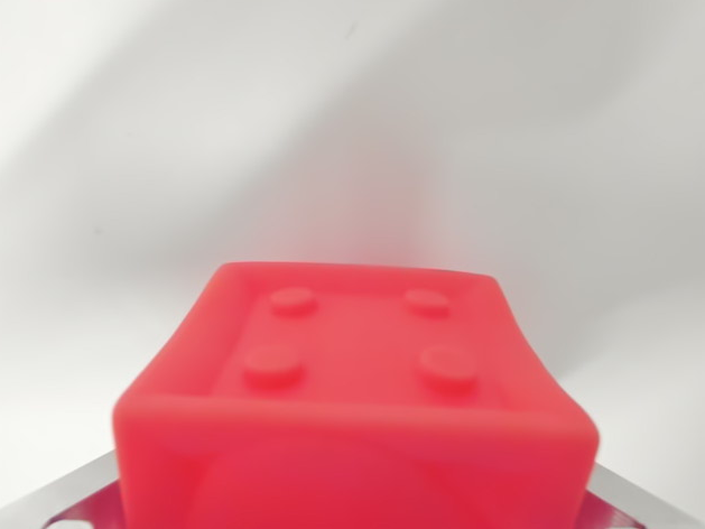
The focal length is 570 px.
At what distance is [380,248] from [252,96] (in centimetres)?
4.1

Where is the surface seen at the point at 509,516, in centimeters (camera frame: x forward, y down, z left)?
(7.1, 3.2, -2.0)

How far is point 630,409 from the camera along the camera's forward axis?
137 millimetres

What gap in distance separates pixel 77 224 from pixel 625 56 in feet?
0.391

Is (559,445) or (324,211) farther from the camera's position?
(324,211)

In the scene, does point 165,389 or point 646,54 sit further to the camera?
point 646,54

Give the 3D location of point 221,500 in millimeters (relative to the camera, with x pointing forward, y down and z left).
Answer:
(70, 29, 16)

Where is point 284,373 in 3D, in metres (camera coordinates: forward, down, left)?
(0.071, 0.014, 0.008)

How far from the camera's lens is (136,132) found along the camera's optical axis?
0.389ft

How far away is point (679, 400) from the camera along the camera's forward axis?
0.136 m

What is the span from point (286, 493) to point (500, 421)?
0.027 metres

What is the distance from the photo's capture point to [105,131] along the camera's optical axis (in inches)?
4.67

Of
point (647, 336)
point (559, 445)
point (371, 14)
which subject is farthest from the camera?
point (647, 336)

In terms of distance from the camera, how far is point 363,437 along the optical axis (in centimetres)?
6.6

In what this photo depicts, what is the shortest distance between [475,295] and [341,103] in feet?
0.157

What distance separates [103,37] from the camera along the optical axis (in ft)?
0.372

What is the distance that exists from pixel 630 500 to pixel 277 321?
0.058 meters

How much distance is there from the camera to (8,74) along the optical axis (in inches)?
4.55

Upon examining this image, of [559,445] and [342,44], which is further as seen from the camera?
[342,44]

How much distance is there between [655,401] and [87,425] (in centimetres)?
13.7

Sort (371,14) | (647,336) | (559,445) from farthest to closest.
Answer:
(647,336)
(371,14)
(559,445)

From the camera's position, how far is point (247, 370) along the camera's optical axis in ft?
0.233

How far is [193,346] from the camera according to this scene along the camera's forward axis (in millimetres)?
77
